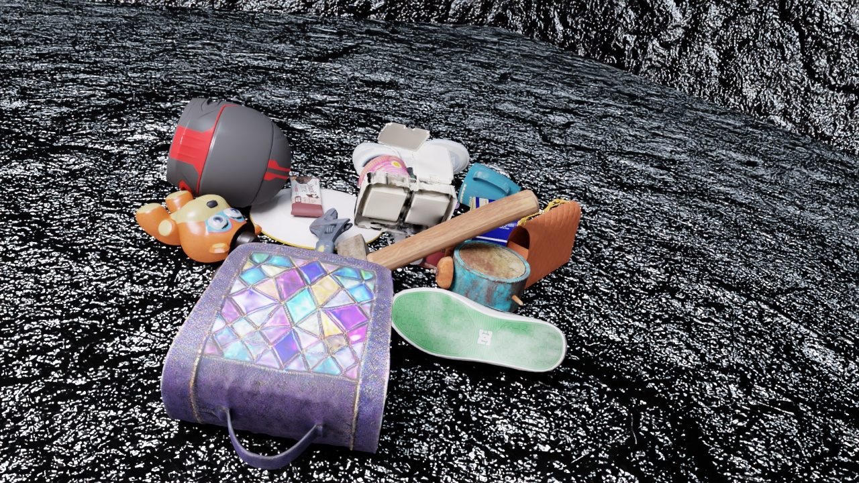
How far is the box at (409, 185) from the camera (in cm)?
92.4
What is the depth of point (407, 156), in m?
1.208
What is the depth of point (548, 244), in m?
0.979
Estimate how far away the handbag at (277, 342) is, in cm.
63.1
